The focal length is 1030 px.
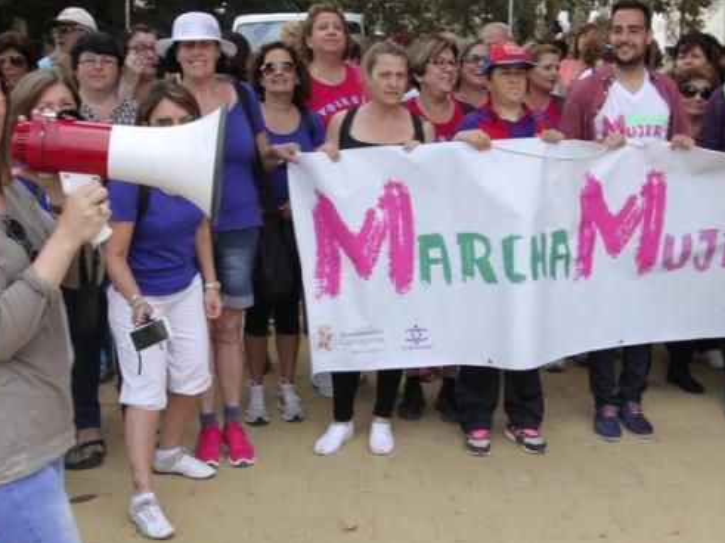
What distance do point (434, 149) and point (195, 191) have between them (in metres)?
2.58

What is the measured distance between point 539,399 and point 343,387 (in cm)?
95

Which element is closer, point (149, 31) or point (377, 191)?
point (377, 191)

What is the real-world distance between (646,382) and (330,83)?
2311mm

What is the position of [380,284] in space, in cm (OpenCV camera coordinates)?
(9, 6, 491)

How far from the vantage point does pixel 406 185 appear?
4.86m

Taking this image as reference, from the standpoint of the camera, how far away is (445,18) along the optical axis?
1721 inches

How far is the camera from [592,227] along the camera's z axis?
16.3ft

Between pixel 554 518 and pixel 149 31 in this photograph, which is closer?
pixel 554 518

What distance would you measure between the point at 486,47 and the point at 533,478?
2695 mm

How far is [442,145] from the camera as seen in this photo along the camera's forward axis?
15.8 ft

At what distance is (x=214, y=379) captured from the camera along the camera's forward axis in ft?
16.8

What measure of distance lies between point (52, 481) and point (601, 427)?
3.32 m

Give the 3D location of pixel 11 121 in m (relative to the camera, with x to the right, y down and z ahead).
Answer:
(-0.82, -0.35, 2.42)

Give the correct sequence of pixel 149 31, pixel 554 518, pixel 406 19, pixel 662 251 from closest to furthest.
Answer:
pixel 554 518
pixel 662 251
pixel 149 31
pixel 406 19

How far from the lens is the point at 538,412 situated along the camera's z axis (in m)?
4.91

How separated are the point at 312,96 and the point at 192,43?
947 millimetres

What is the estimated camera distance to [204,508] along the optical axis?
169 inches

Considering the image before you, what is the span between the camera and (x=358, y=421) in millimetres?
5349

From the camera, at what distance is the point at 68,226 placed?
2.20 m

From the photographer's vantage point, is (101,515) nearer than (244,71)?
Yes

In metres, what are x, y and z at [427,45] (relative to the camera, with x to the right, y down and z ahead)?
(0.32, -1.13, 5.13)

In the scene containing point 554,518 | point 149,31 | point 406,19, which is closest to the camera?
point 554,518
